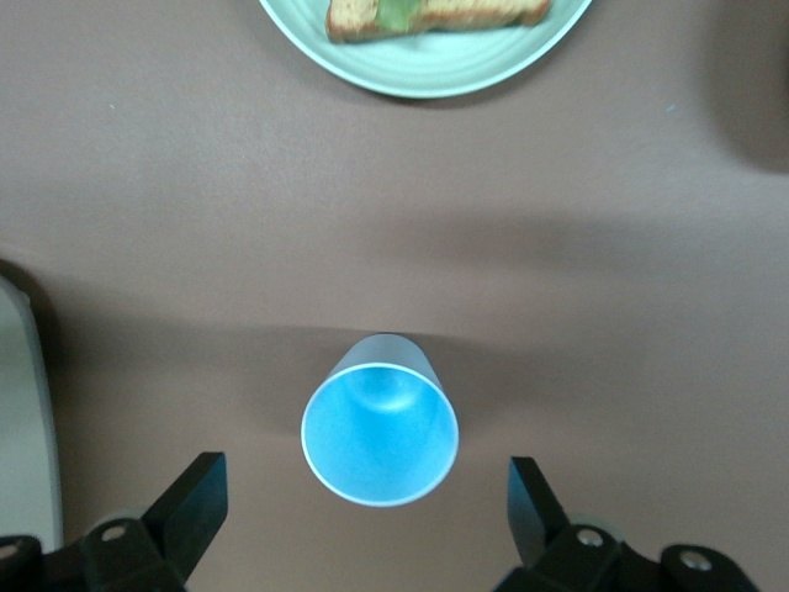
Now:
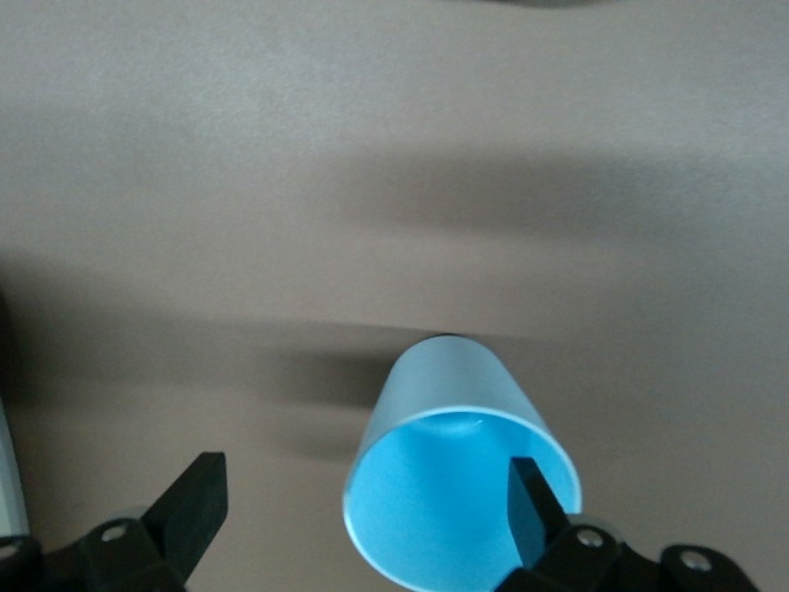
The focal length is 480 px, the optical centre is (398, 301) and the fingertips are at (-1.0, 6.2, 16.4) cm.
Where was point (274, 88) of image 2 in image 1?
[257, 162]
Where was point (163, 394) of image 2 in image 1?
[172, 385]
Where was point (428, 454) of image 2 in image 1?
[366, 416]
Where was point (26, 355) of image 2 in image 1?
[68, 356]
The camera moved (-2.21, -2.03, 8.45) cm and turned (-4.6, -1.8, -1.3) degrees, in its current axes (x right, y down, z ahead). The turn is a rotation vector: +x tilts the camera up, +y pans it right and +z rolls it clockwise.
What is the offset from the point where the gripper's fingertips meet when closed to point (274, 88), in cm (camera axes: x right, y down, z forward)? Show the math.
Same point in image 1: (257, 162)
Lens distortion: small
Without the rotation = (257, 162) rotated by (4.6, 1.8, 1.3) degrees = (273, 117)
Disparity in y = 117 − 88 = 29 px
Pixels from centre = 117 − 301 = -184 px
Depth = (focal length × move down − pixels from centre × move ahead) / disparity = (480 × (-2.03) − (-184) × 8.45) / 29 = (-974.4 − (-1554.8)) / 29 = 580.4 / 29 = 20.0 cm
Right of the camera = (x − centre x) × depth / focal length = (274 − 398) × 20.0 / 480 = -5.2 cm
Down from the camera = (y − centre y) × depth / focal length = (88 − 301) × 20.0 / 480 = -8.9 cm
Offset = (right, down, depth) − fingertips = (-5.2, -8.9, 20.0) − (-1.0, 6.2, 16.4) = (-4.2, -15.1, 3.6) cm
Between the fingers? no
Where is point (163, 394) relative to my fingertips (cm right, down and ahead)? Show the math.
Same point in image 1: (172, 385)
Lens distortion: small
Without the rotation = (172, 385) rotated by (4.6, 1.8, 1.3) degrees = (191, 340)
Disparity in y = 340 − 394 = -54 px
Pixels from centre = 340 − 301 = 39 px
Depth = (focal length × move down − pixels from centre × move ahead) / disparity = (480 × (-2.03) − 39 × 8.45) / (-54) = (-974.4 − 329.55) / (-54) = -1303.95 / (-54) = 24.1 cm
Right of the camera = (x − centre x) × depth / focal length = (163 − 398) × 24.1 / 480 = -11.8 cm
Down from the camera = (y − centre y) × depth / focal length = (394 − 301) × 24.1 / 480 = 4.7 cm
Offset = (right, down, depth) − fingertips = (-11.8, 4.7, 24.1) − (-1.0, 6.2, 16.4) = (-10.8, -1.5, 7.7) cm
Between the fingers? no
